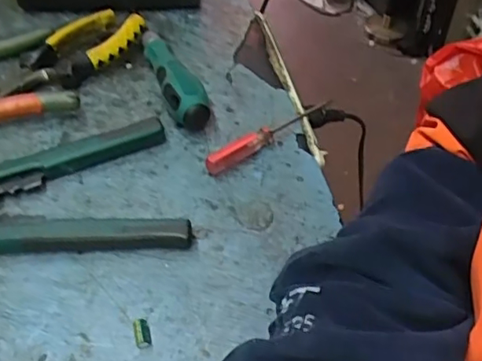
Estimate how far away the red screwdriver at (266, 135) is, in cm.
44.0
